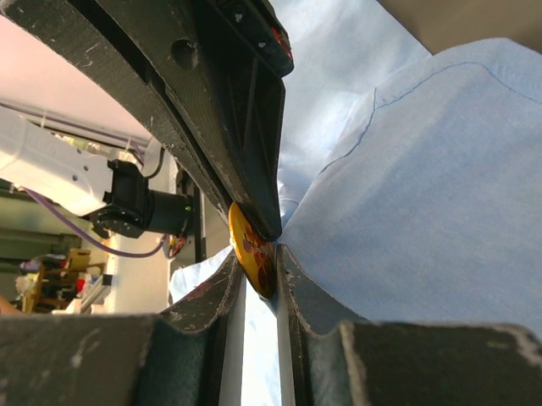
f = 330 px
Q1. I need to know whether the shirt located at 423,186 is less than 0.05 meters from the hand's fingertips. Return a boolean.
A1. false

